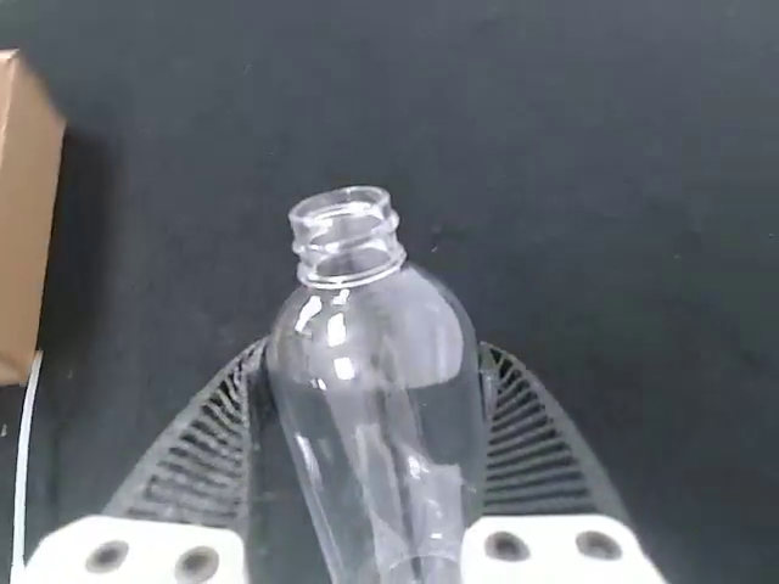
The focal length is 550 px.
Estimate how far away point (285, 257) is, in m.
0.271
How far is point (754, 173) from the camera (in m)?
0.282
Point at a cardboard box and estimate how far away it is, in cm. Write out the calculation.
Position in the image: (31, 122)
Opposite edges: (32, 72), (32, 360)
Span in the image = 360 - 72 = 288 px
True span ≈ 14.3 cm
Depth = focal length * true span / span in the image = 550 * 14.3 / 288 = 27.3 cm
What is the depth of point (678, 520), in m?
0.216
